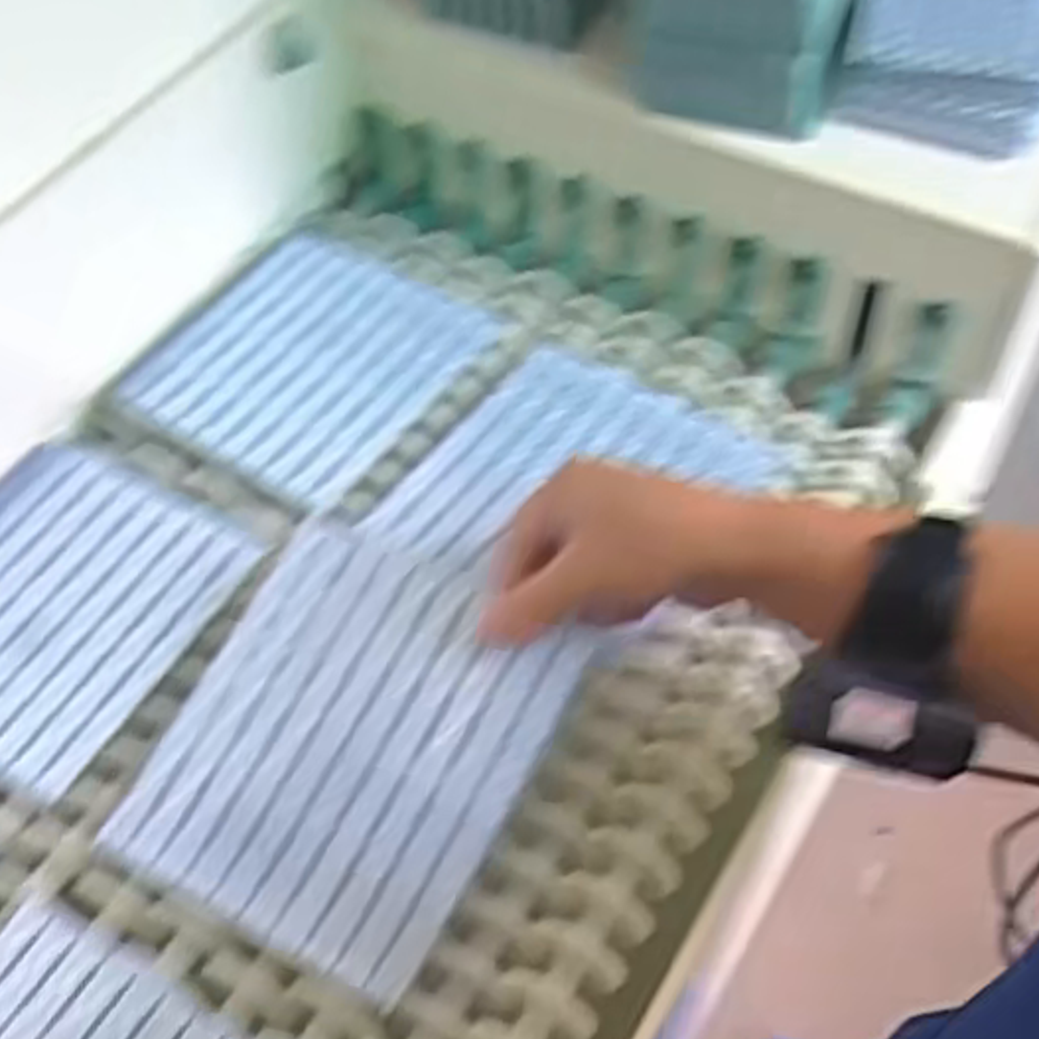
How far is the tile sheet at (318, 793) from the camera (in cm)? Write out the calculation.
Opposite edges: (468, 572), (257, 940)
Actual size ≈ 18.3 cm
Size in pixels = √((468 - 257)² + (940 - 572)²) = 424 px
Focal length ≈ 1310 px
Depth = focal length × actual size / size in pixels = 1310 × 18.3 / 424 = 56.5 cm
